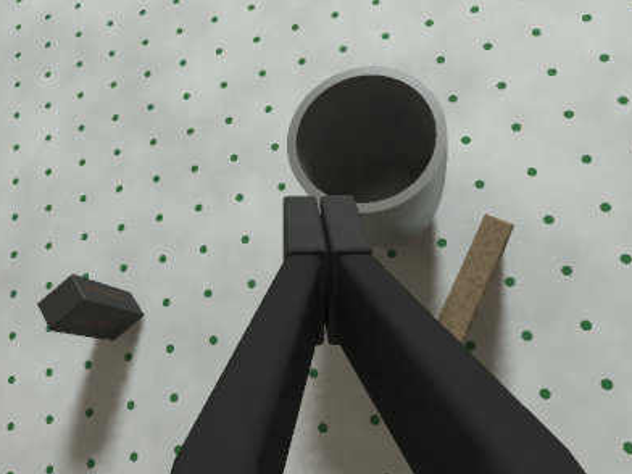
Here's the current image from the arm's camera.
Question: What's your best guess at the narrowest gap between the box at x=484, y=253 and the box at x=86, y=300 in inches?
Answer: 5.3

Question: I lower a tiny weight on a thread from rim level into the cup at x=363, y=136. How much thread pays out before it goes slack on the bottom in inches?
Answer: 3.0

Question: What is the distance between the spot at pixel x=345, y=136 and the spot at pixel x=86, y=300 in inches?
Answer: 5.1

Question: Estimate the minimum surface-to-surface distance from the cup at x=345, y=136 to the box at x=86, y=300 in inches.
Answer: 4.1

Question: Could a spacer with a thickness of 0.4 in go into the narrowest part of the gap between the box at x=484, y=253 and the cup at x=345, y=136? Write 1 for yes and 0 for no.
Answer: 1

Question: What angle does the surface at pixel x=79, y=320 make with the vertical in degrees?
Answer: 0

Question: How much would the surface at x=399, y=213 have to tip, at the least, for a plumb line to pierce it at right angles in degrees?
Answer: 90

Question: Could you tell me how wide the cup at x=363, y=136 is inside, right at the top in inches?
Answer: 1.9

